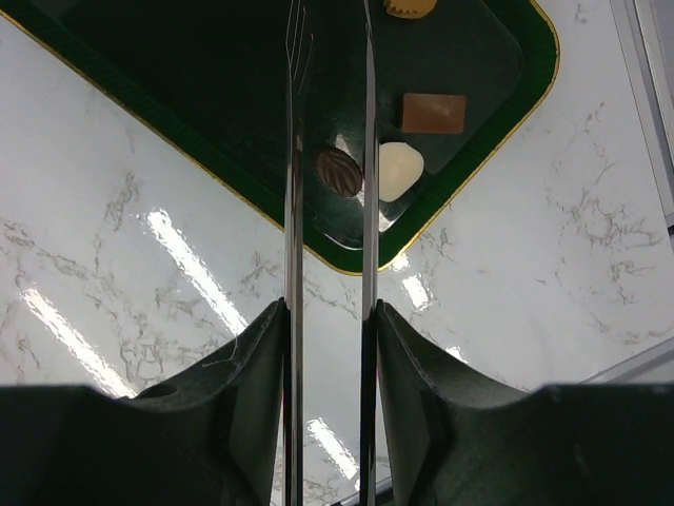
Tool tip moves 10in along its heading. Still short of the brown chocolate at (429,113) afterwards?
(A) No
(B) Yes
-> A
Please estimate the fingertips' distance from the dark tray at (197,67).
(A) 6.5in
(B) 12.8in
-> A
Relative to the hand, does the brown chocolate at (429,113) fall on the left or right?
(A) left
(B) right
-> B
